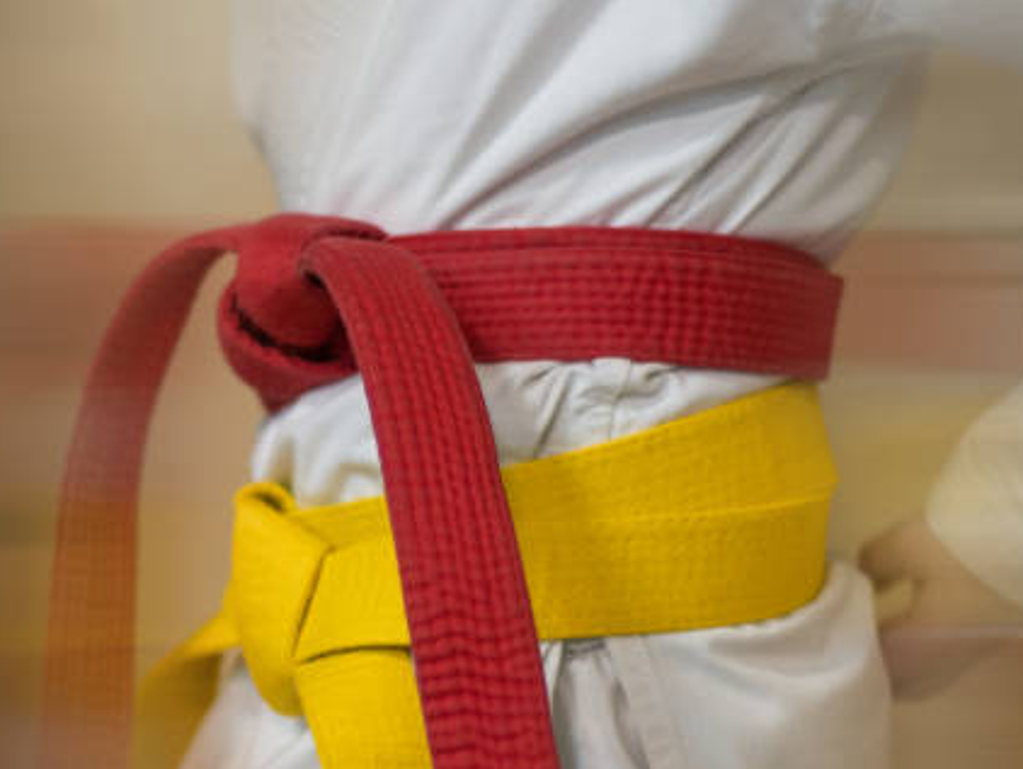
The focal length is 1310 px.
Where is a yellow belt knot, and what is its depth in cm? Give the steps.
Pixel: (272, 588)
Opposite edges: (270, 483), (275, 709)
Size in the image = sqrt((275 - 270)**2 + (709 - 483)**2) = 226 px
Physical size ~ 7.0 cm
Depth = focal length * physical size / size in the image = 1310 * 7.0 / 226 = 40.6 cm
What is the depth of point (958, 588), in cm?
42.7
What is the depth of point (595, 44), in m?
0.37
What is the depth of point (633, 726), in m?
0.37
